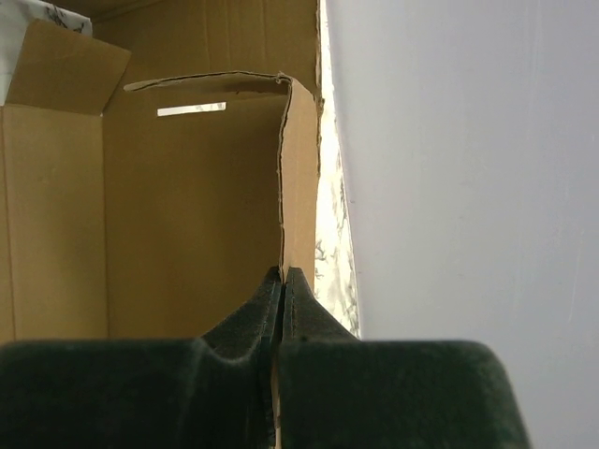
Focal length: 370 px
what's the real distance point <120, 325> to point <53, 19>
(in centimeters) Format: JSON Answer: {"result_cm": 21.1}
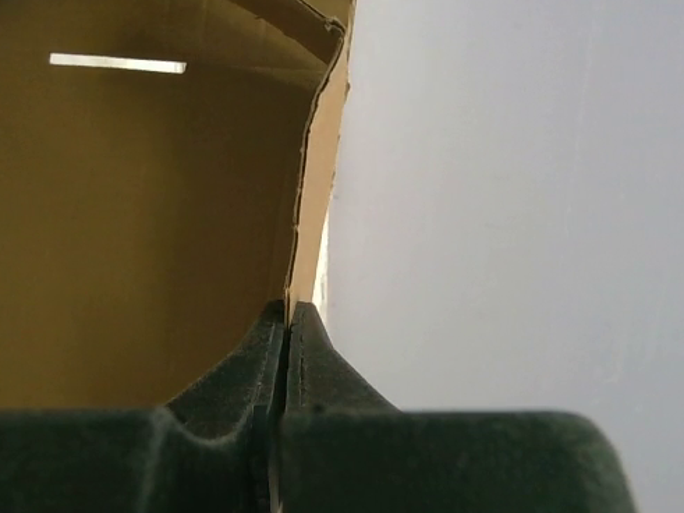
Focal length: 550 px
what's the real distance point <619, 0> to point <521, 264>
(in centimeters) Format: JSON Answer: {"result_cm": 23.7}
